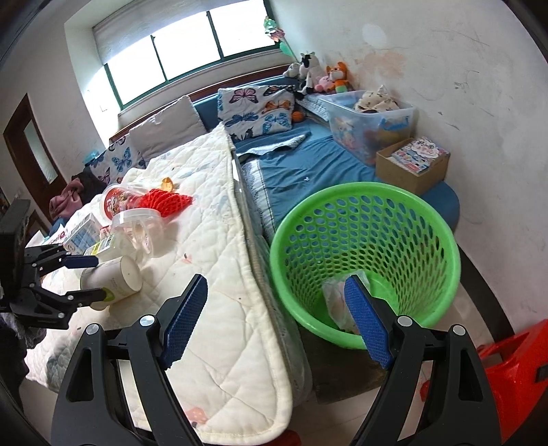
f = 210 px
**Question:** Would you say pixel (239, 200) lies more than 0.21 m from where the camera is? (Y/N)
**Answer:** Y

**Question:** Would you say pixel (383, 241) lies more than 0.5 m from where the camera is? (Y/N)
**Answer:** N

**Question:** Would you say pixel (350, 112) lies more than 2 m from where the camera is? (Y/N)
**Answer:** N

**Question:** Would you say the green basket at (441, 240) lies more than 0.14 m from where the camera is? (Y/N)
**Answer:** Y

**Question:** Would you say pixel (413, 218) lies more than 0.1 m from where the camera is? (Y/N)
**Answer:** Y

**Question:** Would you say pixel (430, 108) lies more than 1 m from where the camera is? (Y/N)
**Answer:** N

**Question:** Kindly provide the distance between the green basket at (441, 240) and pixel (383, 241). (Unit: m)
**Answer:** Around 0.152 m.

**Question:** Between pixel (443, 121) and pixel (164, 130), which is further from where the shot was taken?
**Answer:** The farther one is pixel (164, 130).

